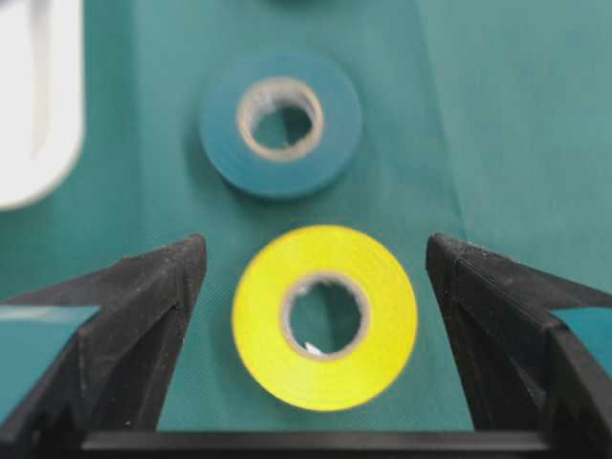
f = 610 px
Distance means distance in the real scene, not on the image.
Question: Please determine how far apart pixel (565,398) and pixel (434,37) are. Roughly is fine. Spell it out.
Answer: Nine inches.

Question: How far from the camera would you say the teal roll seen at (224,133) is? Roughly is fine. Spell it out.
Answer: Eleven inches.

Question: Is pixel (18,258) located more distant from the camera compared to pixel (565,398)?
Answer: Yes.

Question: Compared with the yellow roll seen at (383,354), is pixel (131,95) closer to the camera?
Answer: No.

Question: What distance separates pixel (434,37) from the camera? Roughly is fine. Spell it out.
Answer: Twelve inches.

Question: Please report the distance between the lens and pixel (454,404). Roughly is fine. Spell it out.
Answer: Ten inches.

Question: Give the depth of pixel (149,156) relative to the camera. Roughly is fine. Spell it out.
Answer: Eleven inches.

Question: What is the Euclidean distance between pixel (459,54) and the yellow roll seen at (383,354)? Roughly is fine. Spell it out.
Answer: Six inches.

